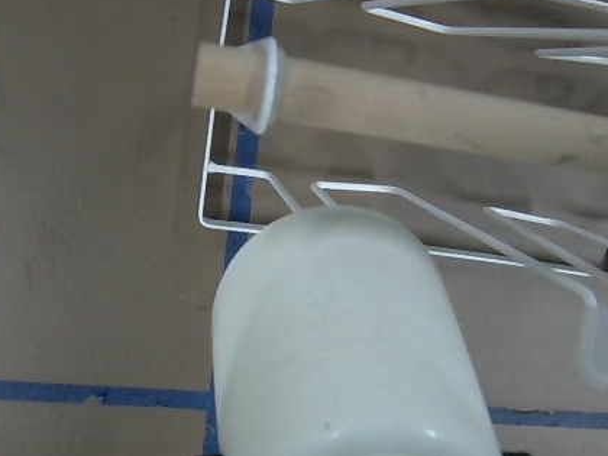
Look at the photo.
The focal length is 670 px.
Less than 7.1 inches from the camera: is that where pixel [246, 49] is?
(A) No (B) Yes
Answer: (B)
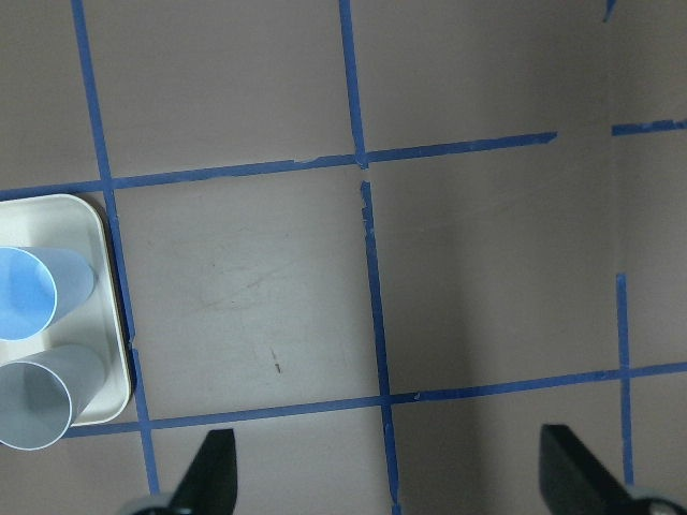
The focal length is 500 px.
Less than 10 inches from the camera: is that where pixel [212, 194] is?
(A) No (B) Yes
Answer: (A)
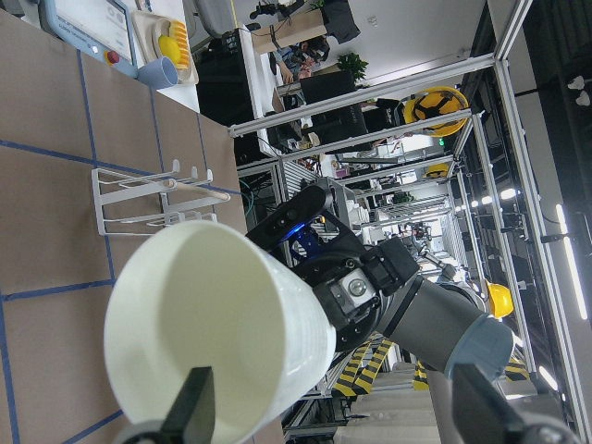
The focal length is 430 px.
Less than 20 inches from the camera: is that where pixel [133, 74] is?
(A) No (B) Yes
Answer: (A)
